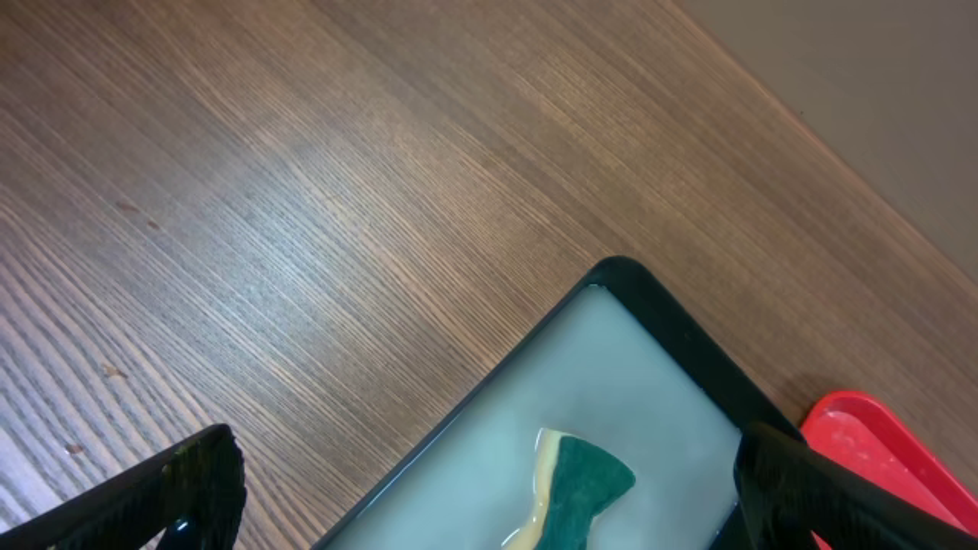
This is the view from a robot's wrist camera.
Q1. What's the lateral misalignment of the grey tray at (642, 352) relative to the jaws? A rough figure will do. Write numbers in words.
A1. Ten centimetres to the right

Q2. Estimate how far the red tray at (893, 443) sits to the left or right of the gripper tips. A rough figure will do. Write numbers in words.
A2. Thirty centimetres to the right

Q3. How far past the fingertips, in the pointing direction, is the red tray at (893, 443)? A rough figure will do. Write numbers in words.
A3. Twenty centimetres

